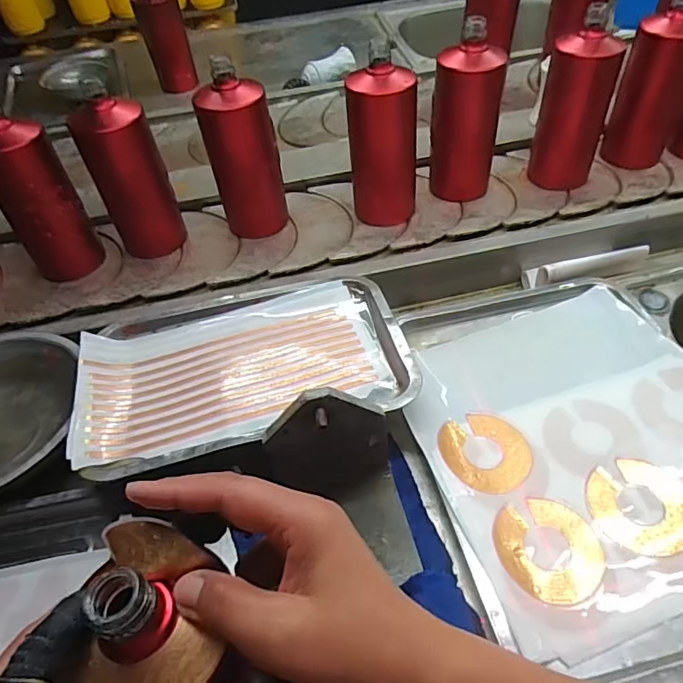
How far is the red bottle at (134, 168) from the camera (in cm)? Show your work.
Edge pixels: (85, 78), (167, 256)
Physical size ≈ 23.6 cm
Size in pixels = √((167 − 85)² + (256 − 78)²) = 196 px
Focal length ≈ 530 px
Depth = focal length × physical size / size in pixels = 530 × 23.6 / 196 = 63.8 cm
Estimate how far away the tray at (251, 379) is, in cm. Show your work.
Edge pixels: (68, 431), (408, 343)
Physical size ≈ 33.5 cm
Size in pixels = √((408 − 68)² + (431 − 343)²) = 351 px
Depth = focal length × physical size / size in pixels = 530 × 33.5 / 351 = 50.6 cm
